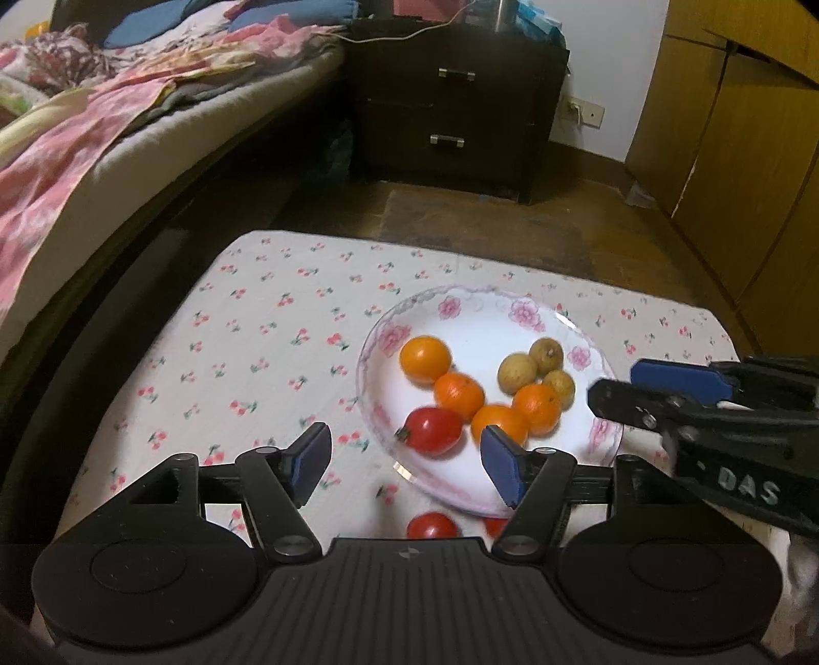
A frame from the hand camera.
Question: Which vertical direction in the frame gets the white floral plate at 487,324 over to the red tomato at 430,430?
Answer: down

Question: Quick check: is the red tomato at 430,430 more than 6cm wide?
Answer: nope

